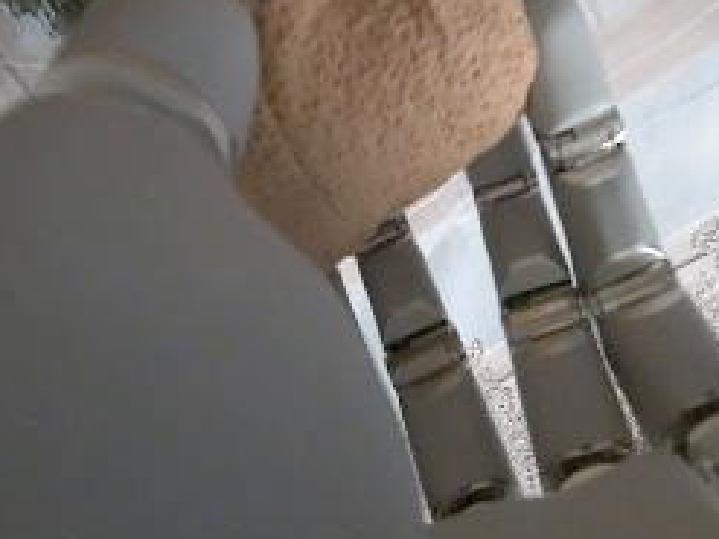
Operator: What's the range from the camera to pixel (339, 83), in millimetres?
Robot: Somewhere near 112 mm.
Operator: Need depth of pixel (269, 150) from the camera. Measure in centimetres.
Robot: That's 11.5 cm.
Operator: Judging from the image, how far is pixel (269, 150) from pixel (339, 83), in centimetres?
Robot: 1.6 cm or so.
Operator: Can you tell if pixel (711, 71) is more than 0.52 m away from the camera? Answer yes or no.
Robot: no
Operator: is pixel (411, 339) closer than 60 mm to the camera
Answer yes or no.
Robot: no
